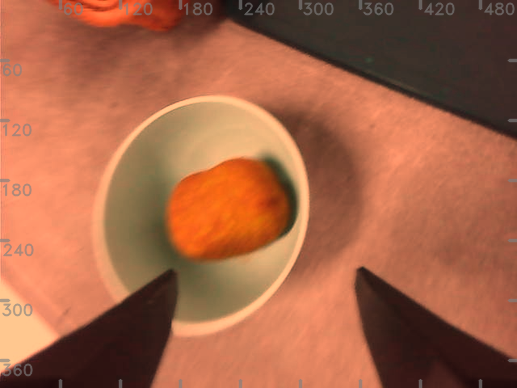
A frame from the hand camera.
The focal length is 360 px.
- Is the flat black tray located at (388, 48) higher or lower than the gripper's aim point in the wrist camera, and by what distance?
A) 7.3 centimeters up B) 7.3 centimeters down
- A) 7.3 centimeters up
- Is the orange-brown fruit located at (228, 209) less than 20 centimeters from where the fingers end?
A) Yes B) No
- A) Yes
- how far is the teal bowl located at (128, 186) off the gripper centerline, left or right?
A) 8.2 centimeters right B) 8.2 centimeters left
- B) 8.2 centimeters left
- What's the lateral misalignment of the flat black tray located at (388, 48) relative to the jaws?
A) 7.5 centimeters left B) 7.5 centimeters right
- B) 7.5 centimeters right
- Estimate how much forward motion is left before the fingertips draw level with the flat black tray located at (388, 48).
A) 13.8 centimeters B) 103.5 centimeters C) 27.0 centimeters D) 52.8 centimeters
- A) 13.8 centimeters
